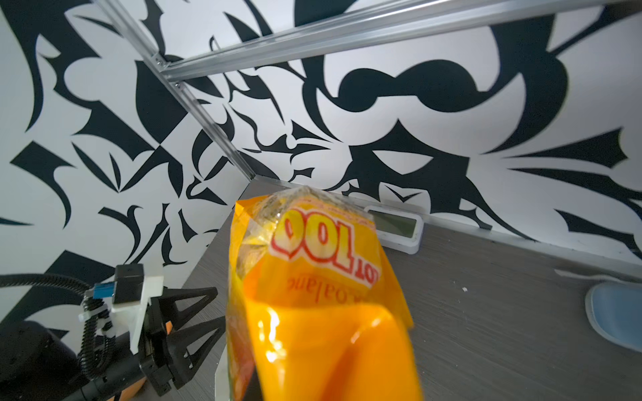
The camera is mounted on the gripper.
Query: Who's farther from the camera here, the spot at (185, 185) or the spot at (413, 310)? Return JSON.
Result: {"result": "spot at (185, 185)"}
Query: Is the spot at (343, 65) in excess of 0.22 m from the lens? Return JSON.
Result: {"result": true}
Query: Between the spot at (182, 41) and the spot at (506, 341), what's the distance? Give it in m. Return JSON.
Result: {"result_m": 0.833}
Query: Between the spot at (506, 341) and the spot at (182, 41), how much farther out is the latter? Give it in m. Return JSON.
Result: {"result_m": 0.125}
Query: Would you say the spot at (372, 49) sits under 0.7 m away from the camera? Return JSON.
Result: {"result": true}
